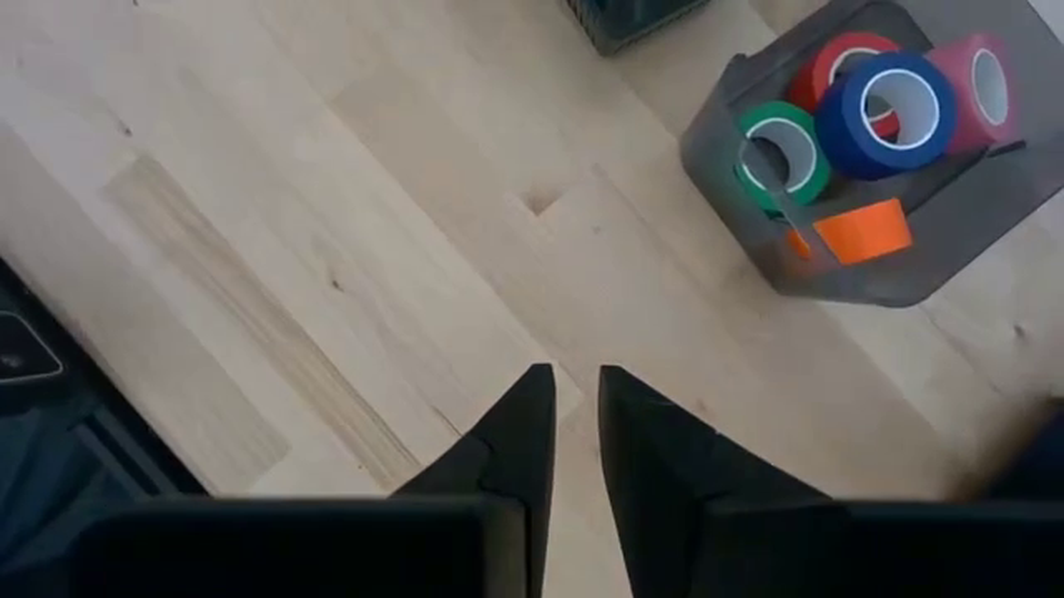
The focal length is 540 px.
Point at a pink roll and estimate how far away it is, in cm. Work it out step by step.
Position in the image: (970, 60)
Edge pixels: (962, 40), (985, 146)
Apparent size = sqrt((985 - 962)^2 + (146 - 40)^2) = 108 px
True size: about 5.9 cm
Distance from the camera = focal length * true size / apparent size = 540 * 5.9 / 108 = 29.5 cm
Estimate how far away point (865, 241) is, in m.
0.258
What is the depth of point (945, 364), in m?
0.321
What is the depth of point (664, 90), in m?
0.323
